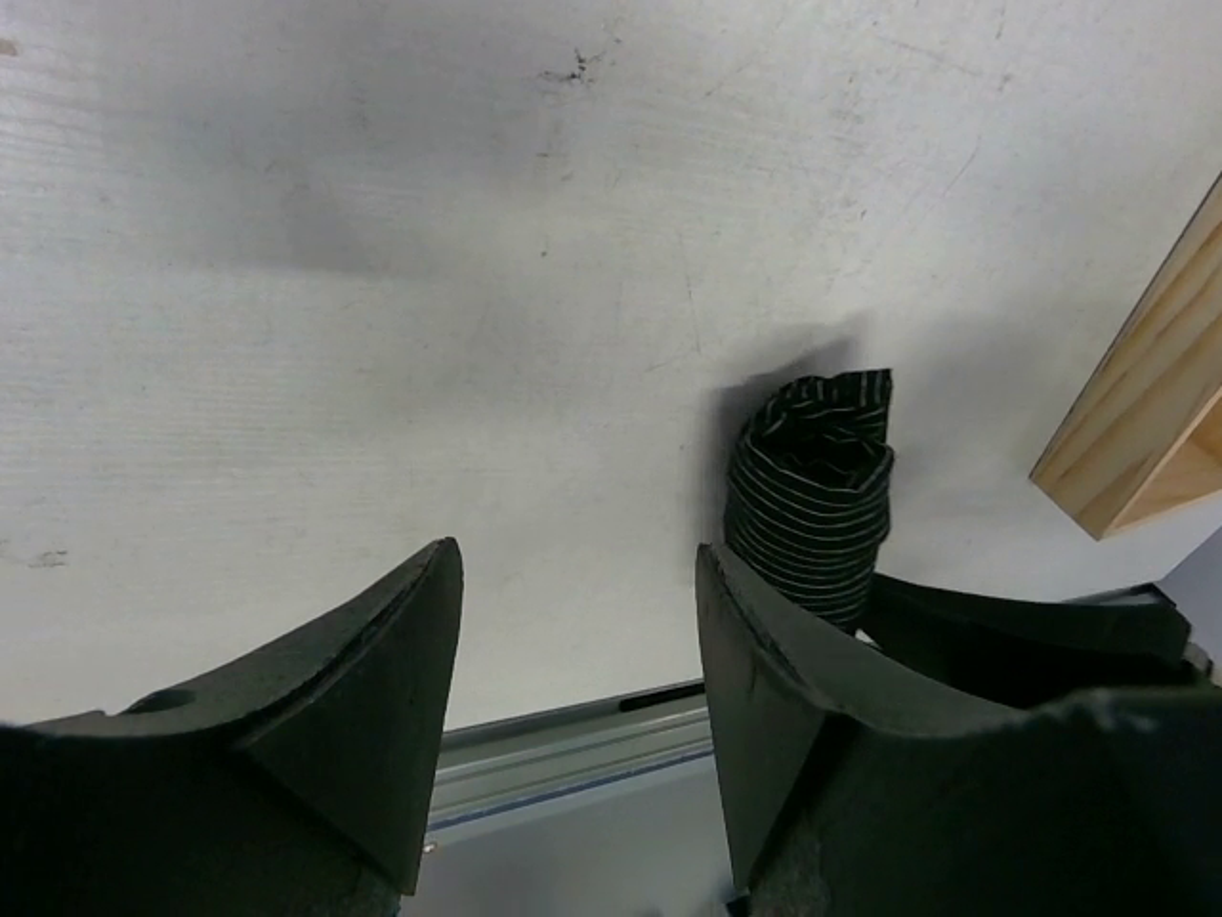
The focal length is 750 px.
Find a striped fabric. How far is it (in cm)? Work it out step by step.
Location: (808, 514)
Endpoints: (727, 492), (886, 501)
Span in pixels = √((886 - 727)² + (501 - 492)²) = 159 px
True span ≈ 5.3 cm
Distance from the camera = focal length · true span / span in pixels = 750 · 5.3 / 159 = 25.0 cm
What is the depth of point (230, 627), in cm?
24.9
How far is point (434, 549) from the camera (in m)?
0.14
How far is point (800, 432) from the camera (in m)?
0.26
